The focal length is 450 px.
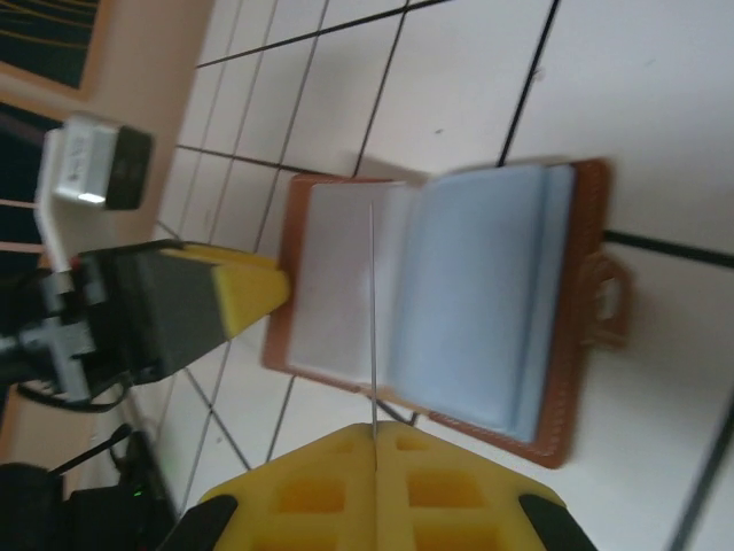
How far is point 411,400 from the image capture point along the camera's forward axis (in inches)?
7.44

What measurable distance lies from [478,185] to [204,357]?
0.301 meters

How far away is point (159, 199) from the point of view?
1.959ft

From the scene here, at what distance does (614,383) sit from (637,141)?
3.07 inches

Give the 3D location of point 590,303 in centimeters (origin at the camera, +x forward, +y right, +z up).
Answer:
(14.5, 7.2, -0.7)

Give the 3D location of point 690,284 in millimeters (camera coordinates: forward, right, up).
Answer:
(128, 93, -1)

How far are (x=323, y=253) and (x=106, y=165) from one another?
0.112 meters

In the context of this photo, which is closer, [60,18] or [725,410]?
[725,410]

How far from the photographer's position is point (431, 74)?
0.743 ft

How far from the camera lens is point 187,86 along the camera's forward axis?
584 mm

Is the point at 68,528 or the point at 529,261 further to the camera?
the point at 68,528

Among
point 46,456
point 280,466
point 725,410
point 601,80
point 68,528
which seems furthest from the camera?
point 46,456

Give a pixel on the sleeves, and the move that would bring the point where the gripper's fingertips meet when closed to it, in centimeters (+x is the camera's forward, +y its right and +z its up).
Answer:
(482, 297), offset (7.7, 4.1, 2.8)

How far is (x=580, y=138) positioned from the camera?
0.161 metres

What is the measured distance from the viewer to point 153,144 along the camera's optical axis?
245 mm

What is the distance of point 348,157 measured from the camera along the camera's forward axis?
0.271 m

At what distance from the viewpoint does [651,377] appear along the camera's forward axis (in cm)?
13.2

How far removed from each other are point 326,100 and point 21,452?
2.212 feet
